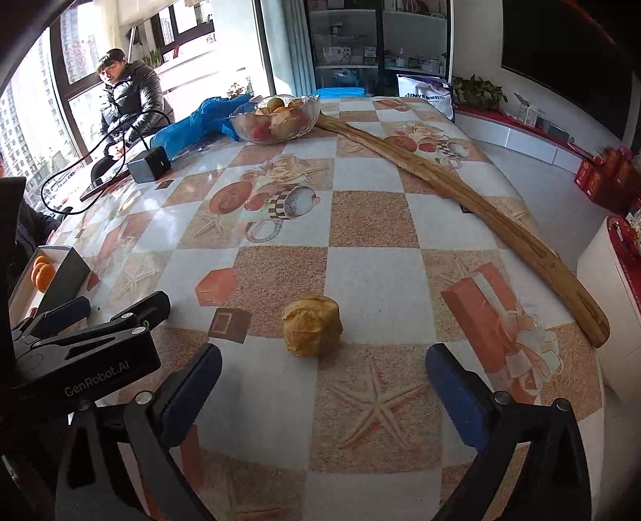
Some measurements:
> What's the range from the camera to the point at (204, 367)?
The point at (204, 367) appears at a camera distance of 9.0 cm.
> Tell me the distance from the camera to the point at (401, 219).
Measured from the camera, the point at (401, 219) is 17.5 cm away.
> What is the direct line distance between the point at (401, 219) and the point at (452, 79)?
Taking depth into account, the point at (401, 219) and the point at (452, 79) are 175.5 cm apart.
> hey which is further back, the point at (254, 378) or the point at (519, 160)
Of the pair the point at (254, 378) and the point at (519, 160), the one farther out is the point at (519, 160).
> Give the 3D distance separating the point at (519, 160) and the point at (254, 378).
The vector from the point at (519, 160) to the point at (254, 378) has a length of 215.5 cm.
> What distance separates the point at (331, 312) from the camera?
Measured from the camera, the point at (331, 312) is 10.9 cm away.
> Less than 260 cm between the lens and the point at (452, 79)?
yes
